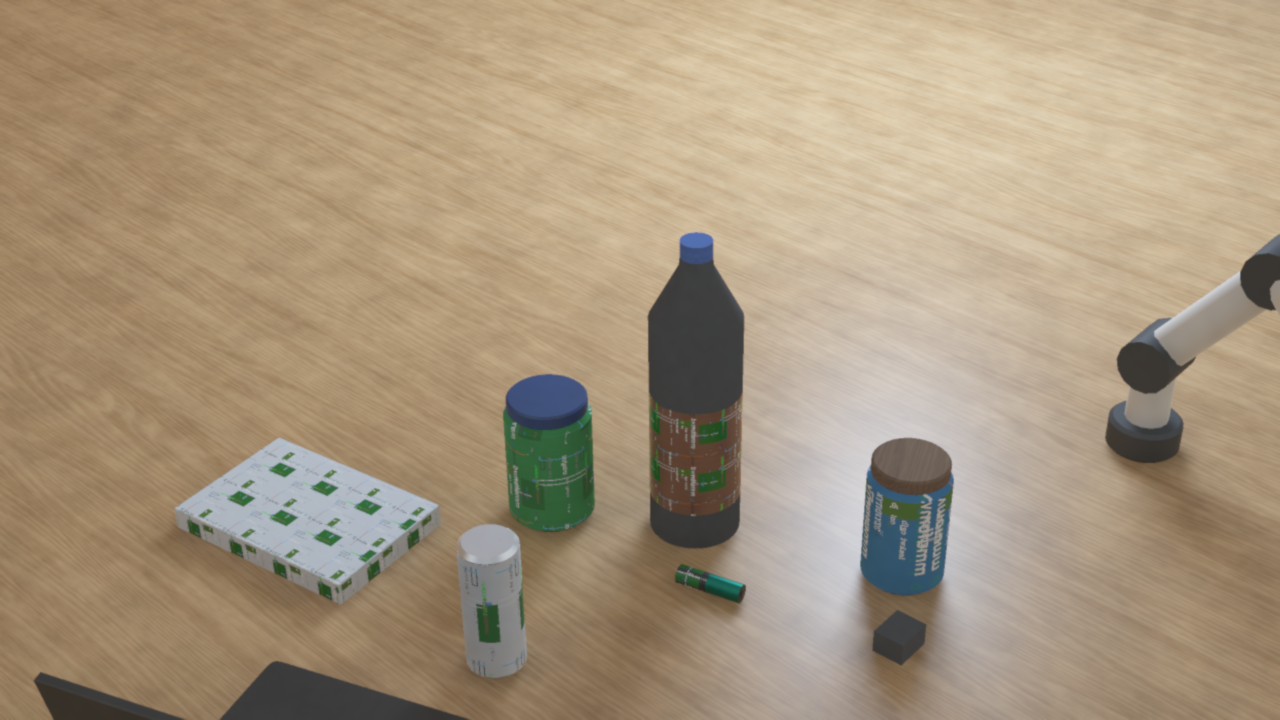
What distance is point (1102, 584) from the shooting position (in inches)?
61.30

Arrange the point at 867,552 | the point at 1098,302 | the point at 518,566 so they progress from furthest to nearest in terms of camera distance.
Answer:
the point at 1098,302 → the point at 867,552 → the point at 518,566

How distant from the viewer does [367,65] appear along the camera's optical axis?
2657mm

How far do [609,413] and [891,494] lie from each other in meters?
0.414

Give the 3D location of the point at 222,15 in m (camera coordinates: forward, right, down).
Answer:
(2.855, -0.711, -0.586)

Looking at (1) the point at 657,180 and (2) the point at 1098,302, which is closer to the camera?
(2) the point at 1098,302

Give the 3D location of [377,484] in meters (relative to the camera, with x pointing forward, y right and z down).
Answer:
(1.663, -0.260, 0.123)

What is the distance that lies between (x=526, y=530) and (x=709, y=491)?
7.53 inches

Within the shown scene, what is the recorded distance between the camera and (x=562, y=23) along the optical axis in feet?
9.194

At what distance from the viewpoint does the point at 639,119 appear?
8.090 feet

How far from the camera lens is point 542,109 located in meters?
2.501

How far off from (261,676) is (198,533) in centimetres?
23.3

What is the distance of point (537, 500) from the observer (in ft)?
5.277

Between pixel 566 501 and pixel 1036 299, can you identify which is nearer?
pixel 566 501

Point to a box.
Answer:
(309,519)

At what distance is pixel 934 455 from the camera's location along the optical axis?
151.0 cm

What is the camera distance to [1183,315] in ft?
5.370

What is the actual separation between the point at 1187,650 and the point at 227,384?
3.427 ft

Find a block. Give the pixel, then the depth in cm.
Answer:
(899, 637), 146.5 cm
